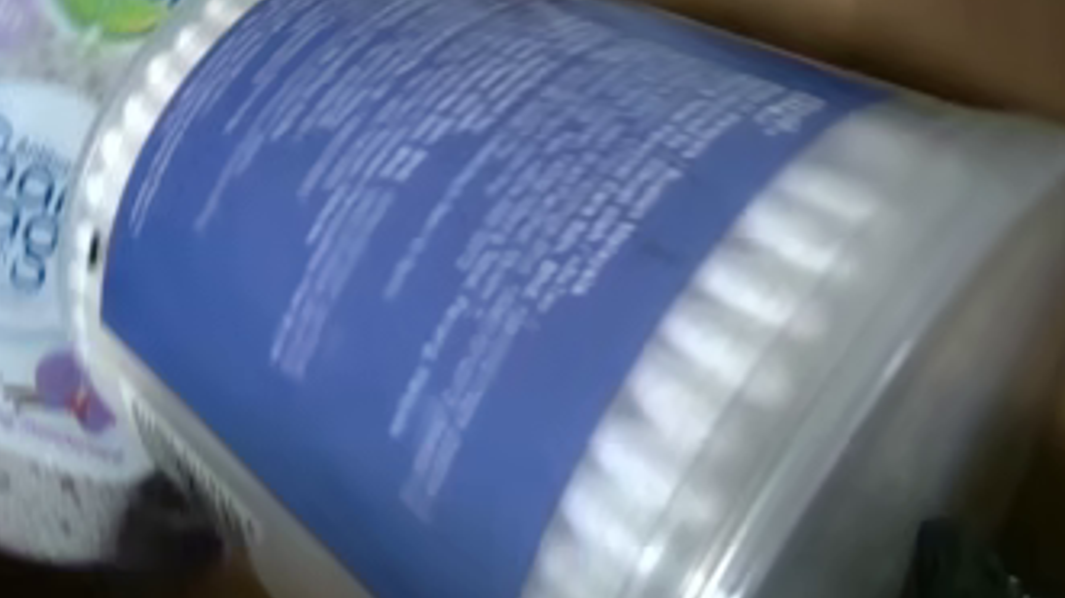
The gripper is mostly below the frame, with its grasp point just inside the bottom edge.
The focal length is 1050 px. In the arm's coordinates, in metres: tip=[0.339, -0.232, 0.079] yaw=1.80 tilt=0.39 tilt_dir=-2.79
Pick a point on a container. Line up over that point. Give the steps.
Container: pixel (583, 300)
Where the gripper would land: (432, 571)
Gap right in the picture ≈ 0.012 m
Gap up in the picture ≈ 0.026 m
Picture right, in the arm's axes = (cos(yaw), sin(yaw)) = (cos(1.80), sin(1.80)) = (-0.227, 0.974)
Picture up, in the arm's axes = (-sin(yaw), cos(yaw)) = (-0.974, -0.227)
Move = gap right · picture right + gap up · picture up = 0.012 · (-0.227, 0.974) + 0.026 · (-0.974, -0.227) = (-0.028, 0.006) m
Target = tip + move = (0.339, -0.232) + (-0.028, 0.006) = (0.311, -0.226) m
Distance to move = √((-0.028)² + 0.006²) = 0.029 m
Already lined up (within 0.02 m)? 0.029 ≥ 0.02, so no
